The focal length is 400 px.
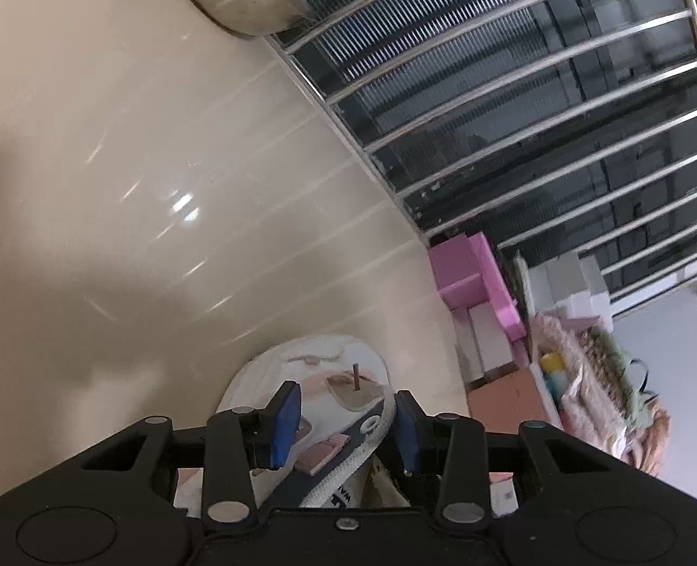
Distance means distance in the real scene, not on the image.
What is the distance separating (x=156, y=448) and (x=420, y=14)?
77.1 cm

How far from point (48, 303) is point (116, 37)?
0.808 feet

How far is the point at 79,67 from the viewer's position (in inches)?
7.82

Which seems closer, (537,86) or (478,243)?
(537,86)

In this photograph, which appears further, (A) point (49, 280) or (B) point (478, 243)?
(B) point (478, 243)

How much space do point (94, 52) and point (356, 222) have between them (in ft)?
1.35

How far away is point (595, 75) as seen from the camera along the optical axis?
68.4 centimetres

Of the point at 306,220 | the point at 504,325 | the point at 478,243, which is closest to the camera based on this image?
the point at 306,220

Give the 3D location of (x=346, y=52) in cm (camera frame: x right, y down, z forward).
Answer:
(-0.4, -42.9, 65.5)

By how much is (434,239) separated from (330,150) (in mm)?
409

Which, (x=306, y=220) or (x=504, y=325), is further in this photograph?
(x=504, y=325)

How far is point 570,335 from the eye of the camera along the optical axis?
28.21 inches

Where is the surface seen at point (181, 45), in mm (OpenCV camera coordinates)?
(-172, -248, 335)

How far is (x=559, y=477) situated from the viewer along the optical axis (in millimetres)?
63

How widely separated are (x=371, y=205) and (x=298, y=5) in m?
0.35

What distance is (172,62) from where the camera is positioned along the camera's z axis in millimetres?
307

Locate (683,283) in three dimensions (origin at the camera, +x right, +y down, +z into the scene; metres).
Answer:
(1.143, -0.013, 1.010)

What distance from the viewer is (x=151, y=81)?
0.27m

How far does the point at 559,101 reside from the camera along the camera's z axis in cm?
72.7

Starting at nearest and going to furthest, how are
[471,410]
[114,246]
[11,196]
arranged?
[11,196], [114,246], [471,410]

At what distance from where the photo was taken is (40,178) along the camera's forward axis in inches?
6.07

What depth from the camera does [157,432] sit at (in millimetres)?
81

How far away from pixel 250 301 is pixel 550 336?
636 mm
